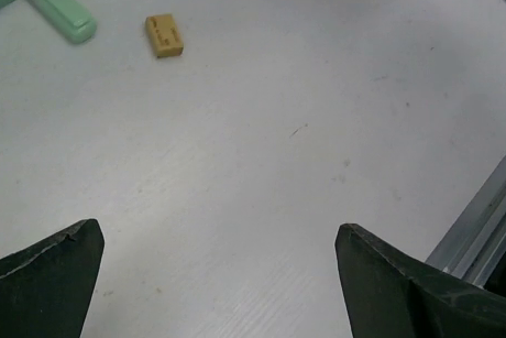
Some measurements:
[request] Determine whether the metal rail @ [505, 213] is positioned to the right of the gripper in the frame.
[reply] Yes
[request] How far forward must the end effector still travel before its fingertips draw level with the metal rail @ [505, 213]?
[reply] 6.2 inches
